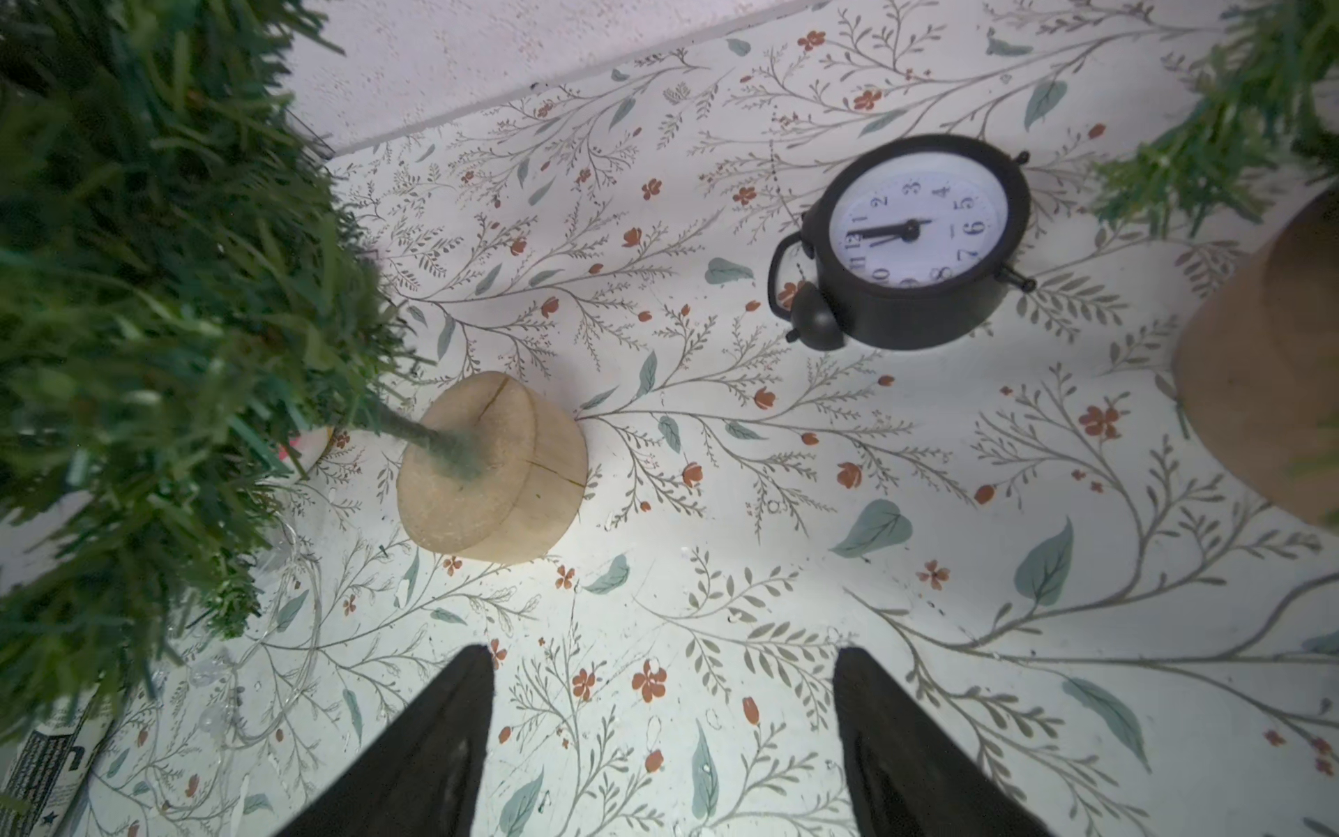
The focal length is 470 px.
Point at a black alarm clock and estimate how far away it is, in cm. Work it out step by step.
Position in the image: (913, 228)
Edge pixels: (776, 250), (1022, 236)
Size in pixels = sqrt((1022 - 776)^2 + (250 - 236)^2) = 246 px
Physical size: about 11.8 cm
Distance = focal length * physical size / size in pixels = 470 * 11.8 / 246 = 22.5 cm
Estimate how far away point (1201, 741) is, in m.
0.149
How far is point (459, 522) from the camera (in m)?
0.235
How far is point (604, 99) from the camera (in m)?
0.403
